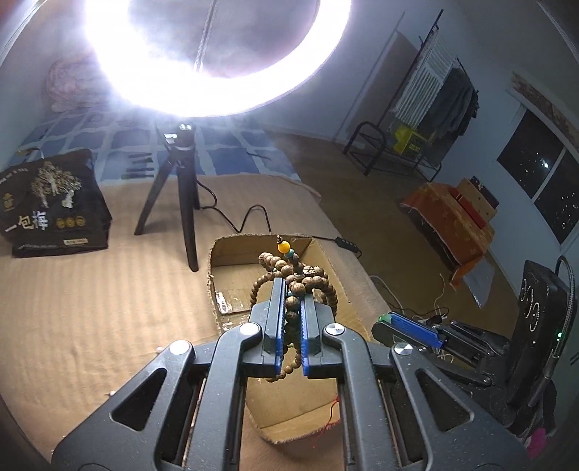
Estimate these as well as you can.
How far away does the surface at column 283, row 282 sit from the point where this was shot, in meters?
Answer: 0.117 m
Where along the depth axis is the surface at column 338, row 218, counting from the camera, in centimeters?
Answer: 116.7 cm
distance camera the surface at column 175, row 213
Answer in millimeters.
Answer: 365 mm
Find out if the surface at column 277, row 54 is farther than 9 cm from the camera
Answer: yes
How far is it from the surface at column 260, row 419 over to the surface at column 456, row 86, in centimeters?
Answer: 244.5 cm
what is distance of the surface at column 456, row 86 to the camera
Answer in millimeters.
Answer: 1285 mm
